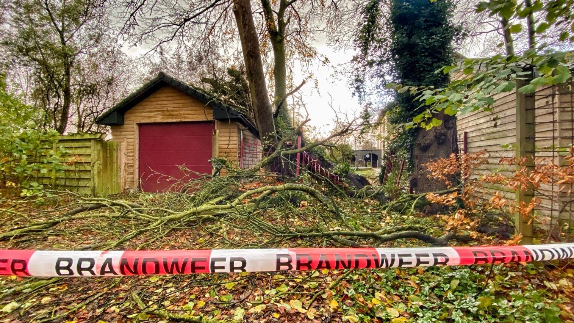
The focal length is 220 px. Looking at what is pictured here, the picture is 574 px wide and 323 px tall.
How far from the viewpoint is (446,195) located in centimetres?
307

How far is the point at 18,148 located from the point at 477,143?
11.9 m

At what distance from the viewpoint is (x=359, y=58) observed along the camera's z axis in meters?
7.49

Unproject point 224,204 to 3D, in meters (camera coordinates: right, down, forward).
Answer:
(-1.05, 0.73, 3.76)

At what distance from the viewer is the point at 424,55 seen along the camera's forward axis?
5.49 meters

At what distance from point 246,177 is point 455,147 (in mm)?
4878

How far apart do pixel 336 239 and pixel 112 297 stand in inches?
90.1

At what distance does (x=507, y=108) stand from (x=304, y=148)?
14.8 ft

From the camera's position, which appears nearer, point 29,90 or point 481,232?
point 481,232

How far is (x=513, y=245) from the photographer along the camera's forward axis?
2.09 meters

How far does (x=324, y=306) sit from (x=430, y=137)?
189 inches

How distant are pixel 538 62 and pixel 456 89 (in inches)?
19.1

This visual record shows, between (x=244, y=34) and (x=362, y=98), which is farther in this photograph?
(x=362, y=98)

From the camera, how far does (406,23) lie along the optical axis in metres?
5.77

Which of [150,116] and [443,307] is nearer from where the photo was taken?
[443,307]

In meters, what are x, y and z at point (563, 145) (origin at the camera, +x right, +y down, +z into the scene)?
(4.12, -0.24, 3.32)

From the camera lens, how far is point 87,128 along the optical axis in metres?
13.9

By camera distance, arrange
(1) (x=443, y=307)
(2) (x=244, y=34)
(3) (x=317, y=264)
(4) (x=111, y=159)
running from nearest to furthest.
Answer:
(3) (x=317, y=264)
(1) (x=443, y=307)
(2) (x=244, y=34)
(4) (x=111, y=159)

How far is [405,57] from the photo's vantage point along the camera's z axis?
5686 mm

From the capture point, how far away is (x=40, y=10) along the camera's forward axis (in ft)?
36.4

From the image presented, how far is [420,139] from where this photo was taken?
5.41 metres

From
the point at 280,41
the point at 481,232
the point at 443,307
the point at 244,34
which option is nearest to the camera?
the point at 443,307

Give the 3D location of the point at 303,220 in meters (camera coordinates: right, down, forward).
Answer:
(0.28, 0.99, 3.73)
